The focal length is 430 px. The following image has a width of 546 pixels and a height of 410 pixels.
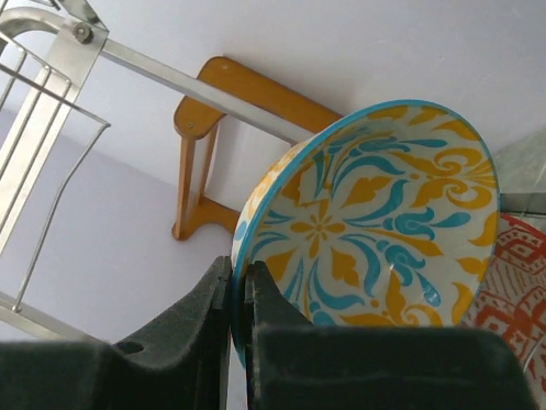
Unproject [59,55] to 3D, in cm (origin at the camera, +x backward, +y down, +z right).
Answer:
(-26.9, -9.4, -13.5)

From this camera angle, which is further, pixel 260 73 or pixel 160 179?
pixel 160 179

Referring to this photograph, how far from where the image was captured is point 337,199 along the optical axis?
0.183 m

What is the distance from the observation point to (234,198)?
2.891 feet

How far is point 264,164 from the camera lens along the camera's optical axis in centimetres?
69.9

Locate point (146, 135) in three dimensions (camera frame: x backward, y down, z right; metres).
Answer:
(-0.768, -0.123, -0.226)

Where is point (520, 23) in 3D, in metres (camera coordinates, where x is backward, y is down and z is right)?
(-0.317, -0.130, 0.178)

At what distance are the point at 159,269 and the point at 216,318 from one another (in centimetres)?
83.4

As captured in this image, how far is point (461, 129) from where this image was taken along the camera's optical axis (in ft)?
0.559

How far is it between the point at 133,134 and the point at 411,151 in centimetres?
68.9

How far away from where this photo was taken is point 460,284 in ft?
0.627

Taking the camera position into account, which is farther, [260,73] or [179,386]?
[260,73]

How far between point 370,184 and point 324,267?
4.1 centimetres

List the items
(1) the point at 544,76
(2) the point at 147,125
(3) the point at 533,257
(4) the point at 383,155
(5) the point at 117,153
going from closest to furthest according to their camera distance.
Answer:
1. (4) the point at 383,155
2. (3) the point at 533,257
3. (1) the point at 544,76
4. (2) the point at 147,125
5. (5) the point at 117,153

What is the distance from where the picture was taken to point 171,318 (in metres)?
0.090

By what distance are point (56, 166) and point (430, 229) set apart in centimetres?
88.8

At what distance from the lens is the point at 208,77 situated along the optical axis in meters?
0.484

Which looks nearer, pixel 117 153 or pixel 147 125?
pixel 147 125

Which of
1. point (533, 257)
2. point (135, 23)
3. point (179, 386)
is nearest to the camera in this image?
point (179, 386)

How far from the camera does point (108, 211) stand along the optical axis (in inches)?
35.38

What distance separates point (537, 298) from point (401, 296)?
87mm

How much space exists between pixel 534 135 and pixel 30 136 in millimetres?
408

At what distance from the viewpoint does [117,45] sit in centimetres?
28.3
